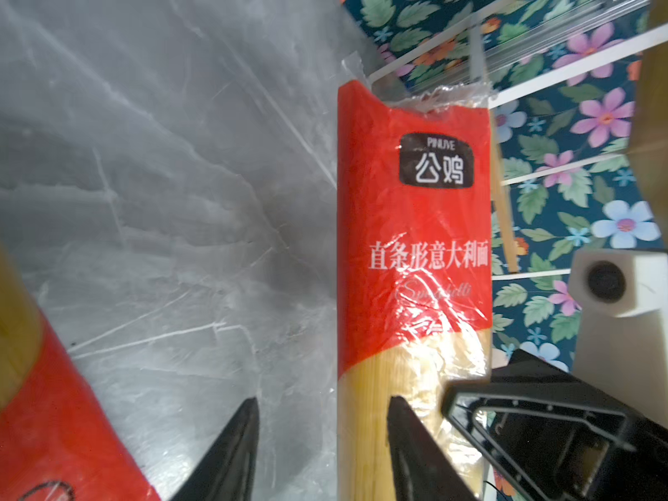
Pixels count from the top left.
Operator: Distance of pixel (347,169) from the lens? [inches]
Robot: 5.2 inches.
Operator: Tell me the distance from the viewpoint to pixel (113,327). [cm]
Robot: 14.0 centimeters.
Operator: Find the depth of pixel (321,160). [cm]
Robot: 31.9 centimeters.
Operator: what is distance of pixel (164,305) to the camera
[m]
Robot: 0.162 meters.
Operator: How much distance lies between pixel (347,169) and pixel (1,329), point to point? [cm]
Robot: 14.6 centimeters.
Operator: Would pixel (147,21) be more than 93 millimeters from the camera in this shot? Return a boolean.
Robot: True
